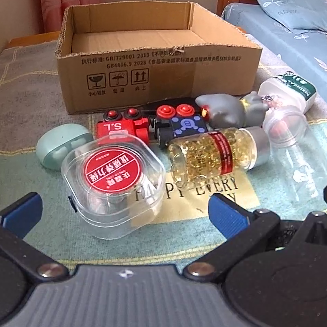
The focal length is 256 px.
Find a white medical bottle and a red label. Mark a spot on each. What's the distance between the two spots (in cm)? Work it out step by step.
White medical bottle: at (289, 91), depth ≈ 26.8 cm
Red label: at (112, 179), depth ≈ 18.7 cm
Difference in the image plane ≈ 23.2 cm
Depth difference = 26.8 − 18.7 = 8.1 cm
Straight-line distance = √(difference in the image plane² + depth difference²) = √(23.2² + 8.1²) = 24.6 cm
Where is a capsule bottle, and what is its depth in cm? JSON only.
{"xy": [217, 153], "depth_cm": 20.0}
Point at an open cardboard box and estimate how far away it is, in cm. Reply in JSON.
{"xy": [156, 69], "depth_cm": 27.8}
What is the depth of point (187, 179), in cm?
20.0
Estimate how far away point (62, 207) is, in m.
0.21
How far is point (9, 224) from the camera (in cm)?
10.0
